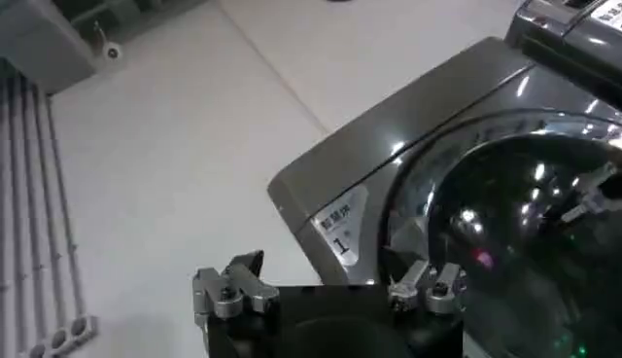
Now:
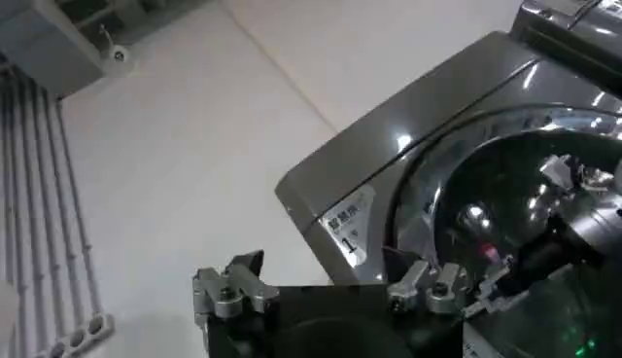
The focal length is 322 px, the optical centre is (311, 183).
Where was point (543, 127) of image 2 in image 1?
[536, 132]
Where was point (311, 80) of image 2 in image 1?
[306, 82]
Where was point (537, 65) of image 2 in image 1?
[531, 71]
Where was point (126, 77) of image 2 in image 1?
[119, 75]
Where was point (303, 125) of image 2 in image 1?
[297, 128]
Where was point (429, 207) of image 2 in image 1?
[422, 210]
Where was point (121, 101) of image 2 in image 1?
[114, 99]
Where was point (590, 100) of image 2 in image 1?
[584, 107]
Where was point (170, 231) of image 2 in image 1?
[159, 231]
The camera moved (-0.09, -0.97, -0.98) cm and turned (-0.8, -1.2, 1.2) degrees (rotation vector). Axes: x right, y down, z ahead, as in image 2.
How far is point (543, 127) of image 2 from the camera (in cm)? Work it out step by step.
Same point in image 1: (536, 132)
Lens distortion: small
Corrected for the turn = (536, 132) rotated by (0.8, 1.2, -1.2) degrees = (546, 122)
Parallax in y = 122 - 127 = -5 px, too small to triangulate
Depth by eye ~ 60.7 cm
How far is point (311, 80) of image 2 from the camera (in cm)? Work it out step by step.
Same point in image 1: (306, 82)
Lens distortion: small
Corrected for the turn = (306, 82) rotated by (0.8, 1.2, -1.2) degrees = (311, 77)
Parallax in y = 77 - 80 = -3 px, too small to triangulate
Depth by eye ~ 185.0 cm
